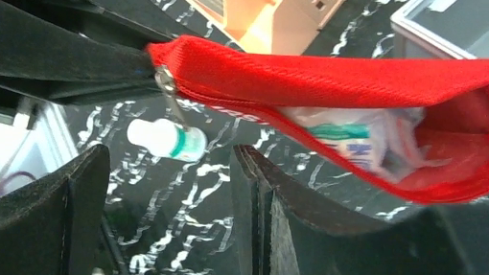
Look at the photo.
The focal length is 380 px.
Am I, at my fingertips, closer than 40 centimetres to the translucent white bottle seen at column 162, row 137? yes
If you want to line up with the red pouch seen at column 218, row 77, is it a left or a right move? right
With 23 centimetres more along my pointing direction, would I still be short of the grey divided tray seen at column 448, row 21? no
